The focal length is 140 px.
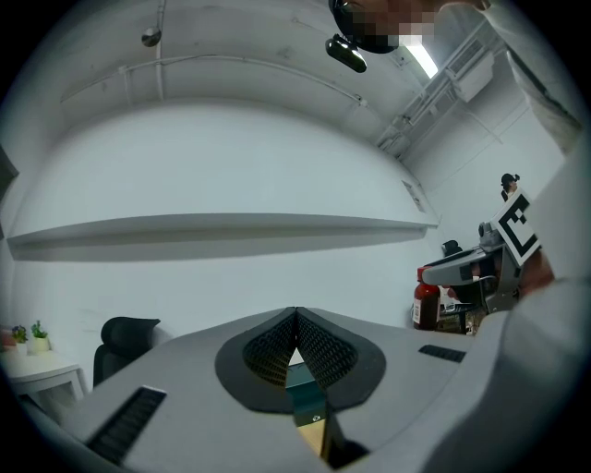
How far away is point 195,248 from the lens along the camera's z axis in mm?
598

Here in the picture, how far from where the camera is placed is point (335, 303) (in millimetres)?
737

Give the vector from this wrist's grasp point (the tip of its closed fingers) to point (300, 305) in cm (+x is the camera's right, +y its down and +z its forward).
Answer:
(1.7, 29.7, 55.6)

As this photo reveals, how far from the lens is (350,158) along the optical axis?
1.298 m

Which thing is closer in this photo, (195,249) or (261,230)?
(195,249)

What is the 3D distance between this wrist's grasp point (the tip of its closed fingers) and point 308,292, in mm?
655

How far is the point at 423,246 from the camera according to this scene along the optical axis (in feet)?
4.953

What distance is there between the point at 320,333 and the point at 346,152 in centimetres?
167.8

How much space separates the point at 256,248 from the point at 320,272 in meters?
0.391

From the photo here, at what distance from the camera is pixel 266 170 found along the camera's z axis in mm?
759

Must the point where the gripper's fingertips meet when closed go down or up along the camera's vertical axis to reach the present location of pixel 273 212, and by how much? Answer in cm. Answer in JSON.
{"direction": "up", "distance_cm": 17.1}

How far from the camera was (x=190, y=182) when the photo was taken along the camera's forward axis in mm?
551

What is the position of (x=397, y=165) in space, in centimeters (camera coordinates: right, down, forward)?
(193.1, -134.9, 212.8)

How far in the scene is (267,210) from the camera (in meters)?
0.640

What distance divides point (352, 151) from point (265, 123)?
3.305 feet

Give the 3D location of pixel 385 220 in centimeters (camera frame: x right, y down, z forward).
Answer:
(75.6, -13.9, 105.1)

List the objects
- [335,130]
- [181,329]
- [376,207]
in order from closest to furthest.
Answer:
1. [181,329]
2. [376,207]
3. [335,130]

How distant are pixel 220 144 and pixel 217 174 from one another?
11.69 inches

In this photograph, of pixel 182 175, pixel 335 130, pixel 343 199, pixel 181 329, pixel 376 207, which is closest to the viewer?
pixel 181 329

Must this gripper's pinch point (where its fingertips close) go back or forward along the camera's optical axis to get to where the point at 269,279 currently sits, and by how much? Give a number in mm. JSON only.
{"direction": "forward", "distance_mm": 563}

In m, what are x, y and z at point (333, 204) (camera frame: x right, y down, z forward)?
(0.237, -0.201, 0.838)

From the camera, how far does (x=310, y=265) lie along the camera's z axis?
0.788m

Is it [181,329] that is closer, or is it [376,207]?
[181,329]

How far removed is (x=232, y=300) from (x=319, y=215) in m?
0.620

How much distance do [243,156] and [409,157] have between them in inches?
133.21

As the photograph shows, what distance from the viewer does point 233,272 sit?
2.053 feet

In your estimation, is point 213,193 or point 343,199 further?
point 343,199
